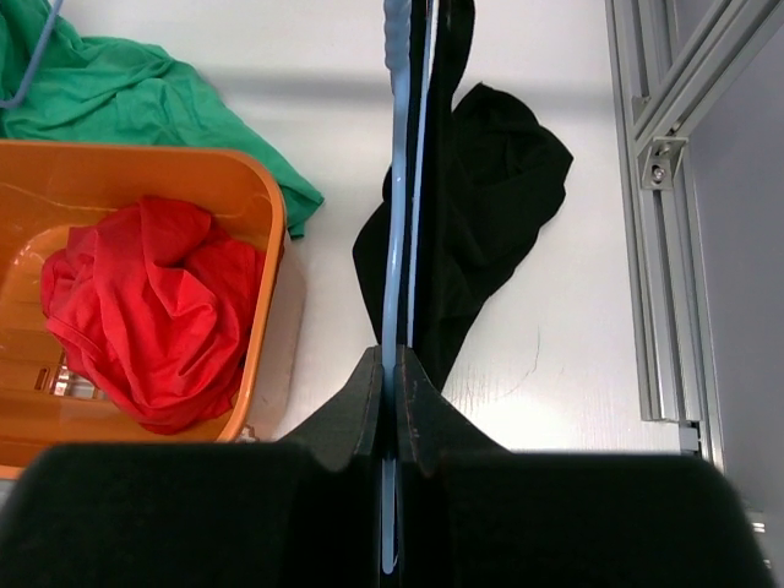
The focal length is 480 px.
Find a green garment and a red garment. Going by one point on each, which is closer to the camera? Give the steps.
Green garment: at (102, 88), depth: about 57.8 cm
Red garment: at (151, 288), depth: about 41.0 cm
Depths: 41.0 < 57.8
Closer: red garment
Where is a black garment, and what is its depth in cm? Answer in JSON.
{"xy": [494, 174], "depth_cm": 54.4}
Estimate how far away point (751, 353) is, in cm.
45.3
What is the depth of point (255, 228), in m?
0.510
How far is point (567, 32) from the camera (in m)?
0.632
